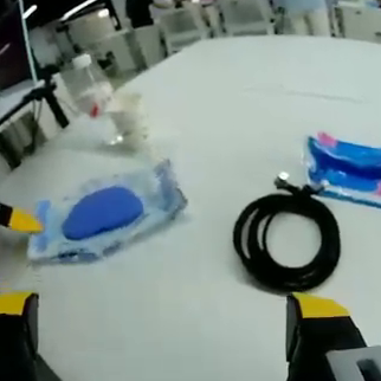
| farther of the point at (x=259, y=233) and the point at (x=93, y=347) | The point at (x=259, y=233) |
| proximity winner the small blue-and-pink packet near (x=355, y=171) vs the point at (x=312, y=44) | The small blue-and-pink packet near (x=355, y=171) |
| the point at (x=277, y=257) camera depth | 22.0 cm |
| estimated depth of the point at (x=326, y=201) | 24.9 cm |
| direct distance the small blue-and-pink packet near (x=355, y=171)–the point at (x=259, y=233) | 14.3 cm |
